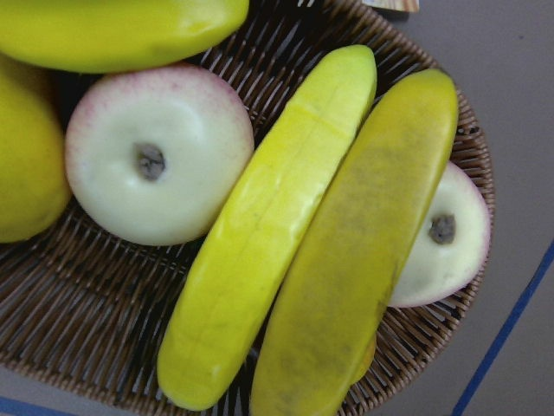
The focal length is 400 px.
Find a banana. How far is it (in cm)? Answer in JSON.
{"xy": [352, 251], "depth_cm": 14.2}
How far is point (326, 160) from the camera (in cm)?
15.5
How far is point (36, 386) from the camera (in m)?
0.236
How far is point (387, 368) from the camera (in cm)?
24.3
